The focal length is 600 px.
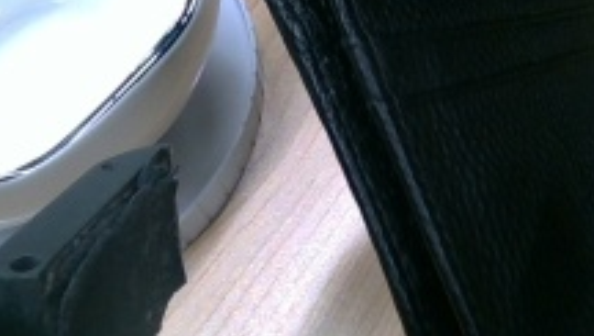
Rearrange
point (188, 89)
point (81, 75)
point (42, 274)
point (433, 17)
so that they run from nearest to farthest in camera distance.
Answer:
1. point (42, 274)
2. point (433, 17)
3. point (188, 89)
4. point (81, 75)

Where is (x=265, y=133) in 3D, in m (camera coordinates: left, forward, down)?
(0.011, 0.215, -0.012)

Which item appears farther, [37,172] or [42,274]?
[37,172]

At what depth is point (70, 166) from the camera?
0.465 ft

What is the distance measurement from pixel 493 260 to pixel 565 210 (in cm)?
2.2

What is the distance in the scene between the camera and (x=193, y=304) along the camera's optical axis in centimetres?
19.0

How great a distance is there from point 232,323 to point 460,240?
0.106 m

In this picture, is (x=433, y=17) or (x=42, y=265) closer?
(x=42, y=265)

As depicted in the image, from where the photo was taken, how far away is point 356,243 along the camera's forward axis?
19.6 cm

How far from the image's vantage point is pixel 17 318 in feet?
0.220

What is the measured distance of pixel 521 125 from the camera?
106 millimetres

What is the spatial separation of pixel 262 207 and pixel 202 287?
3.2cm

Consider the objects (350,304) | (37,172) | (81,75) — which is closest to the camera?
(37,172)

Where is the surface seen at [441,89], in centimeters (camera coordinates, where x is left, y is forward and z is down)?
(-2.4, 9.5, -1.3)

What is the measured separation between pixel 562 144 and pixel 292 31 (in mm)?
59

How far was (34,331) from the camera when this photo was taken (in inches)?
2.65

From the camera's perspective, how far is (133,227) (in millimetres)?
83

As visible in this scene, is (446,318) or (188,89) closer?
(446,318)

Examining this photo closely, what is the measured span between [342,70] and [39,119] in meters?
0.139

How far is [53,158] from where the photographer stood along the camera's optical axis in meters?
0.137

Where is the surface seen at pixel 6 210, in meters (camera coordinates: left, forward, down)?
(0.066, 0.143, 0.010)

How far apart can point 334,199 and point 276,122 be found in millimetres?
36

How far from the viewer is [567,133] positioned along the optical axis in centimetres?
11.9
